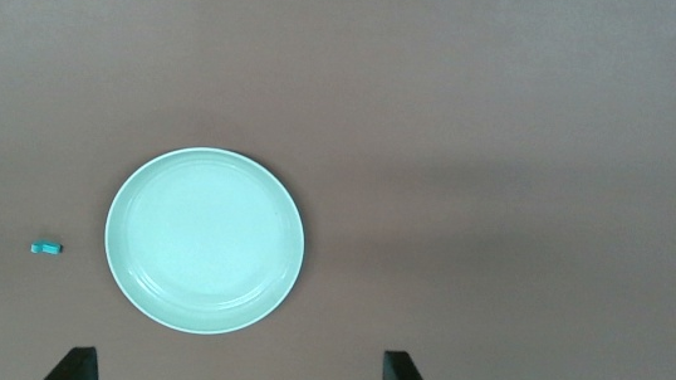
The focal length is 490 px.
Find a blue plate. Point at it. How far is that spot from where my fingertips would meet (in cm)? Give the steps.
Where the fingertips would meet: pixel (245, 361), depth: about 16.4 cm
Blue plate: pixel (205, 235), depth: about 50.4 cm
Ahead = object depth - fingertip depth = 50.4 - 16.4 = 34.0 cm
Right of the fingertips: about -6.3 cm
Down from the fingertips: about -0.7 cm
Total distance = sqrt(ahead^2 + right^2 + down^2) = sqrt(34.0^2 + (-6.3)^2 + (-0.7)^2) = 34.6 cm
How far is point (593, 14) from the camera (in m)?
0.461
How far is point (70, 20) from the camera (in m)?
0.457
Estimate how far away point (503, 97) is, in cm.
47.9
